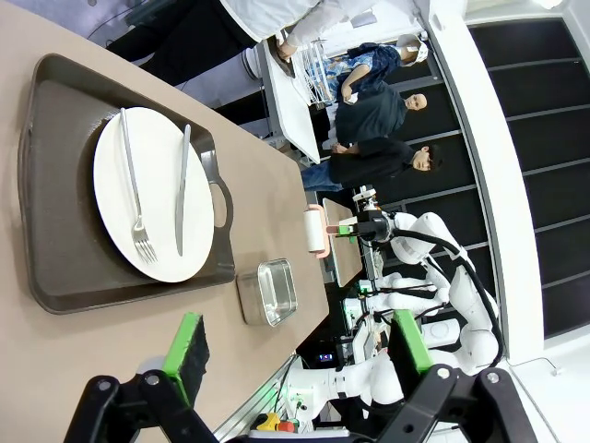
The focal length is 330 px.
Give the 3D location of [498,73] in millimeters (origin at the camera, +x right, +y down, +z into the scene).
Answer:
(2210, -1658, 2894)

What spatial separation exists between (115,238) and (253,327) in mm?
385

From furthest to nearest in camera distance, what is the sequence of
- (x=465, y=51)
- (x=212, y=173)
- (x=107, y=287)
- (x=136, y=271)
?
(x=465, y=51) > (x=212, y=173) > (x=136, y=271) > (x=107, y=287)

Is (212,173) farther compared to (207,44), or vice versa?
(207,44)

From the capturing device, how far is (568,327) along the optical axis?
8.864ft

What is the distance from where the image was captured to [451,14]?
288.1cm

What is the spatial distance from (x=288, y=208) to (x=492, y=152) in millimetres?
2920

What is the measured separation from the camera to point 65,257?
0.965 ft

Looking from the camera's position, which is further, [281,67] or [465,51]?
[465,51]

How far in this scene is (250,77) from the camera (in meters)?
3.12

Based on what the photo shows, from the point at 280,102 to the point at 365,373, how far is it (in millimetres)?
1039

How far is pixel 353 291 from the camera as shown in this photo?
233.2cm

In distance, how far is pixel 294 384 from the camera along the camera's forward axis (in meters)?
1.05

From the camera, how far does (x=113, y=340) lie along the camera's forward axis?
1.085 ft

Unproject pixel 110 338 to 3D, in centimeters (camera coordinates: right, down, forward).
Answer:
(-20.9, 12.6, 32.6)

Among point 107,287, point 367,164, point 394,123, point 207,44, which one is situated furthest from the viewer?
point 394,123

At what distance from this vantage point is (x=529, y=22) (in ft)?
8.73

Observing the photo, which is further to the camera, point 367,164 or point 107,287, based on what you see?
point 367,164

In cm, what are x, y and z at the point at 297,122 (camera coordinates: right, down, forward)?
(1.3, -47.2, 147.2)

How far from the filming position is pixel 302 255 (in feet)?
3.50

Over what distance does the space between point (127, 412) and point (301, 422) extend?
44.34 inches

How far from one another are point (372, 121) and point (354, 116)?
16.4cm

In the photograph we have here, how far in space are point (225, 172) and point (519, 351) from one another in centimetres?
369.5
